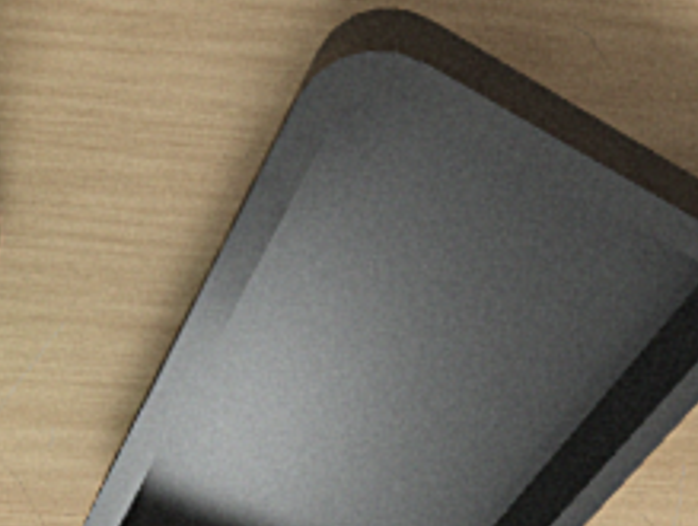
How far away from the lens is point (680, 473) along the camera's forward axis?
0.605ft

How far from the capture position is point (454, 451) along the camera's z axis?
0.18 metres

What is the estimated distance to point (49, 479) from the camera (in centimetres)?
20.1

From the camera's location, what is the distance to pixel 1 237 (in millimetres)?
172

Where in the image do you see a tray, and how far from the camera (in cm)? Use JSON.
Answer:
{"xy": [415, 365], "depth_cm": 17.3}

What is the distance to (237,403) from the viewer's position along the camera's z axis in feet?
0.60

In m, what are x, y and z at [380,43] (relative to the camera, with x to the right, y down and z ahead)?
(0.005, -0.029, 0.131)

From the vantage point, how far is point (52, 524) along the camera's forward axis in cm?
20.8

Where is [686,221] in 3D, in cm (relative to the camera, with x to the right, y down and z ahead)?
(5.0, -0.6, 13.4)

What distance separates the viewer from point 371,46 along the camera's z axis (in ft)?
0.42

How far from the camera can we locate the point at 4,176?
0.17m
